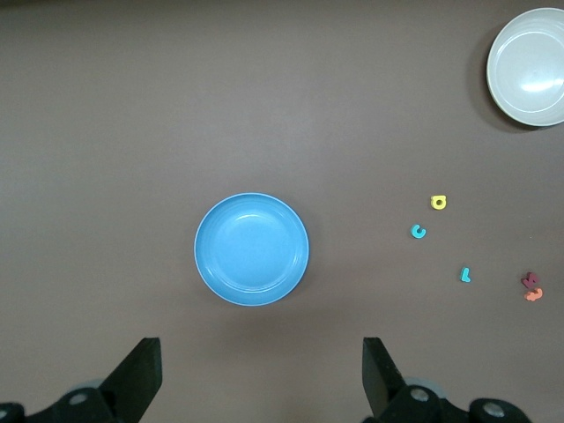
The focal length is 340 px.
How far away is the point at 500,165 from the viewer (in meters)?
0.613

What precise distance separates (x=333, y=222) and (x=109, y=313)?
0.438 meters

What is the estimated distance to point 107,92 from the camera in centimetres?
58.6

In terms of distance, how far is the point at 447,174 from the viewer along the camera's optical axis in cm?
61.2

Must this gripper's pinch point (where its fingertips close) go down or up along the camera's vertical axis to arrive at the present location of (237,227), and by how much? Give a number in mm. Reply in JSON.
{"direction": "up", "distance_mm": 40}

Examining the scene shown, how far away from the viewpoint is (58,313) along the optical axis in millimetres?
614

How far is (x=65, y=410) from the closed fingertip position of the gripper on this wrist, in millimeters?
85

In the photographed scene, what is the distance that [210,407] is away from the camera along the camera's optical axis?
63.4cm

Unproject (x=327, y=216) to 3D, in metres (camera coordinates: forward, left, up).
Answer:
(0.613, -0.076, -0.002)

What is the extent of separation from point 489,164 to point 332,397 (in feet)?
1.697

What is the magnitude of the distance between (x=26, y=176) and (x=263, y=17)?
0.497 metres

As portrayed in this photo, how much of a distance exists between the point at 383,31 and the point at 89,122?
53.6cm

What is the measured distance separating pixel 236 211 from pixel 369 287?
0.279 meters

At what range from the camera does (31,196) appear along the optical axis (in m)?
0.596

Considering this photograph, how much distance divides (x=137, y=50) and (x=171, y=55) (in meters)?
0.059

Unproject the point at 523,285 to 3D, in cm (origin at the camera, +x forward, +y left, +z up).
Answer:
(63.2, -44.5, -13.0)

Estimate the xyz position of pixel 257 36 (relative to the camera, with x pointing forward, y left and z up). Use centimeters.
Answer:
(58.5, 4.6, 30.8)

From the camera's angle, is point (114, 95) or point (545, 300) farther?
point (545, 300)

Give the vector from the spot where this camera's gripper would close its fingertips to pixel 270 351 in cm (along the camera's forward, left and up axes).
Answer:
(46.5, 1.5, -18.9)

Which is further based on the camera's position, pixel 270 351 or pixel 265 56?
pixel 270 351

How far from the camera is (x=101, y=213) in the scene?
0.602 meters

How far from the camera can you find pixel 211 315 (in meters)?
0.621

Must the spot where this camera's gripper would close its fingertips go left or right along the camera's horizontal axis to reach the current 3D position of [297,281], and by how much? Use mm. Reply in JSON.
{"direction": "right", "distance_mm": 32}

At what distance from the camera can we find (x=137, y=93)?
58.7 cm
